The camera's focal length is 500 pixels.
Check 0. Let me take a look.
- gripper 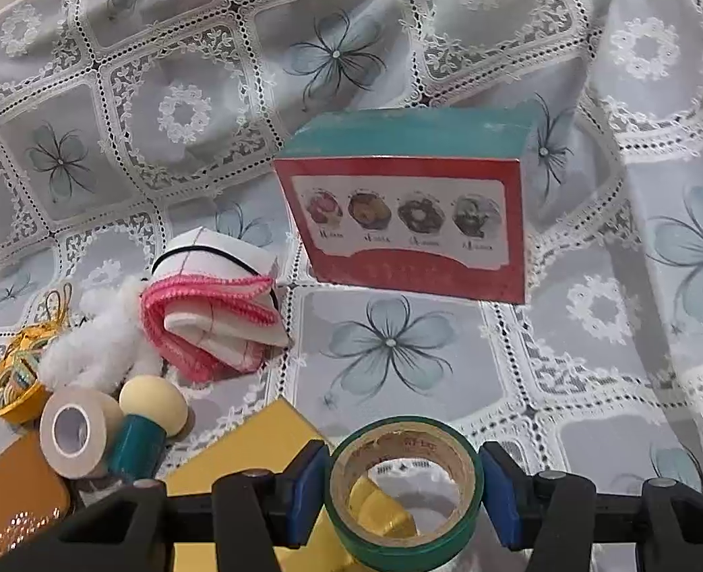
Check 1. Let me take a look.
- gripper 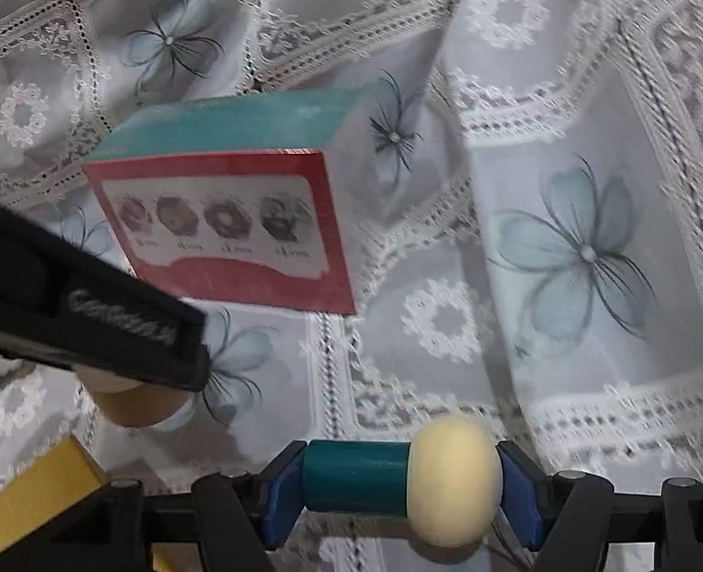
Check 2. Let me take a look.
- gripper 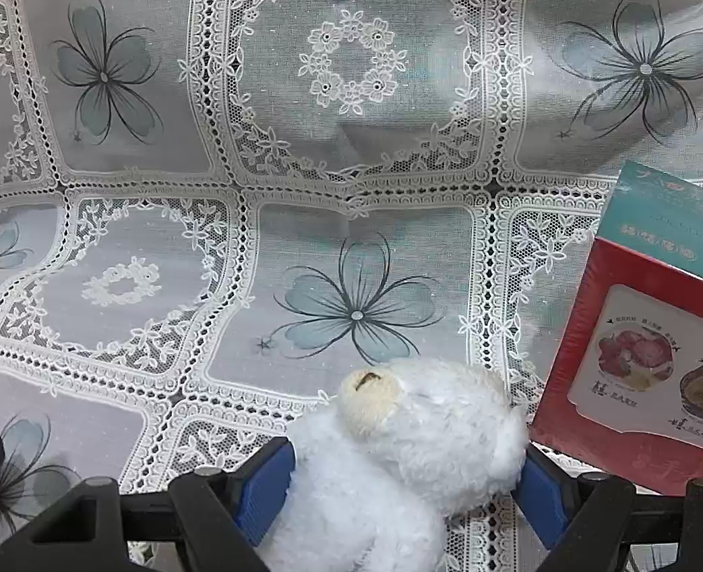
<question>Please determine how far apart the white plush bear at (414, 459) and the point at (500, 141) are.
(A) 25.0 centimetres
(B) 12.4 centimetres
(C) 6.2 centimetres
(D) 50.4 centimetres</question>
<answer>B</answer>
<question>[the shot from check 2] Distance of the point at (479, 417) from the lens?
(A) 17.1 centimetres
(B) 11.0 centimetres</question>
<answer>B</answer>
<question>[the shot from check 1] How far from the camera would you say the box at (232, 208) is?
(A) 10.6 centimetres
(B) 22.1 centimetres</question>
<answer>B</answer>
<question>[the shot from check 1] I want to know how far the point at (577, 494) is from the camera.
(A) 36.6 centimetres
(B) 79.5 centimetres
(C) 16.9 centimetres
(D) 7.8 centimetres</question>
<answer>D</answer>
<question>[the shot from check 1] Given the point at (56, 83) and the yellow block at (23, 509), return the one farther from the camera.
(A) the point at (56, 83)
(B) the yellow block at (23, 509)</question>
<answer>A</answer>
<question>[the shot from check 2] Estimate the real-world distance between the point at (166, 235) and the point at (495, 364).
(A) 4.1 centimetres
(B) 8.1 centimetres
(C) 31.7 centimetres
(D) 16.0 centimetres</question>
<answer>D</answer>
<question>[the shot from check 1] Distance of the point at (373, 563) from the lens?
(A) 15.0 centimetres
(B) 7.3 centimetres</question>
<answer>A</answer>
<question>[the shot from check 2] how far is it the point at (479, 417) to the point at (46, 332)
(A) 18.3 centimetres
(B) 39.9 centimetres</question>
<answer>A</answer>
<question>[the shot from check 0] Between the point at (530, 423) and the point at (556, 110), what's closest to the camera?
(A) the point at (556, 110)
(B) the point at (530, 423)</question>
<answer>B</answer>
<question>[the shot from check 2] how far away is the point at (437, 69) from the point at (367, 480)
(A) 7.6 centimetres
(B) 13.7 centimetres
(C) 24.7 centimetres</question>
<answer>B</answer>
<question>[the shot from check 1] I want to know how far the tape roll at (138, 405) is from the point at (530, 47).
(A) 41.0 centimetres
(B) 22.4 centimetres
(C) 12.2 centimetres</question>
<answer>B</answer>
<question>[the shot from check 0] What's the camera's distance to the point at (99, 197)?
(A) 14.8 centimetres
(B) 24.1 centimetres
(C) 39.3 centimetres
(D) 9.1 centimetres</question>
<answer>C</answer>
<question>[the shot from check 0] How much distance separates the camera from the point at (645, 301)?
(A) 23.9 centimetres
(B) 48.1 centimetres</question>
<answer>A</answer>
